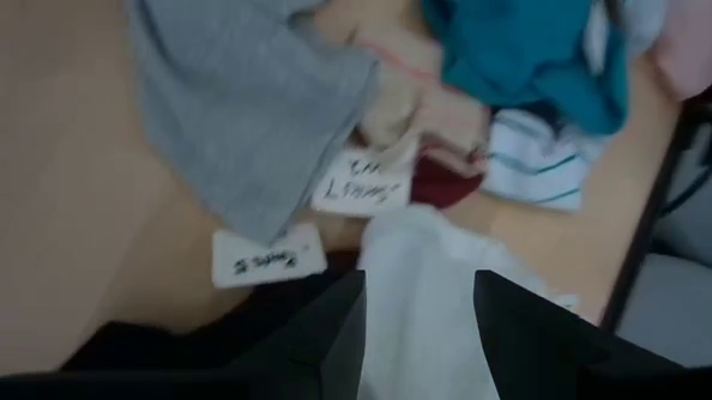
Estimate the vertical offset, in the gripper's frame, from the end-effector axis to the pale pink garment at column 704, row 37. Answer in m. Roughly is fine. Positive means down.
-0.09

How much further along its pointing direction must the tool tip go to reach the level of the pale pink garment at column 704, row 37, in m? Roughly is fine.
0.23

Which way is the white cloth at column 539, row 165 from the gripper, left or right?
right

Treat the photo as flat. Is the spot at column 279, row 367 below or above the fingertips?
below

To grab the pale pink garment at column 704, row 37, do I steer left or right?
right

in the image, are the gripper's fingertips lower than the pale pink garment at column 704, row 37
yes

